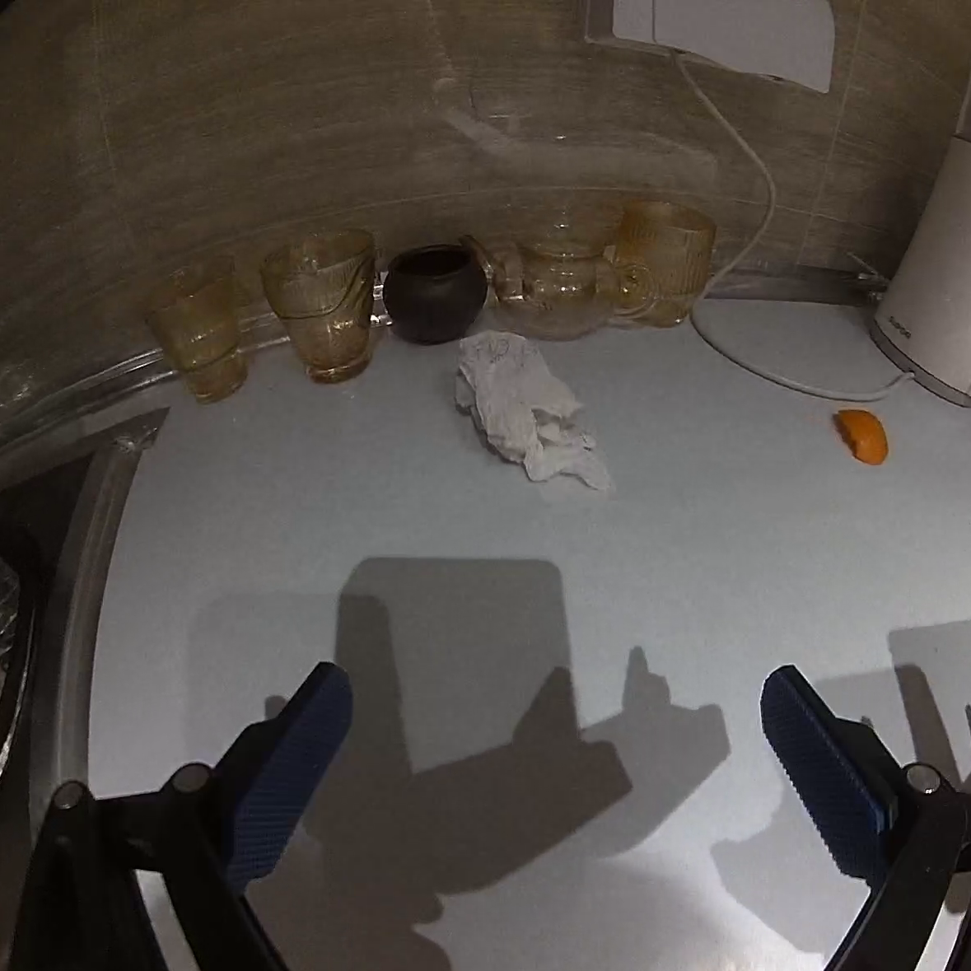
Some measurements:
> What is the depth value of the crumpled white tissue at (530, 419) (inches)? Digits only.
9.4
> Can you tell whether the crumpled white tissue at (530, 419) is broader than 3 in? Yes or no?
no
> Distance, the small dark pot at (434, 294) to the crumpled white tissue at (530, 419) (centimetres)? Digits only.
13.3
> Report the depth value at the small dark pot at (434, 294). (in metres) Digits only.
0.296
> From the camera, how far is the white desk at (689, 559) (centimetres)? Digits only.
23.9
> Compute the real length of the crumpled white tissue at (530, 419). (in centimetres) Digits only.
10.1
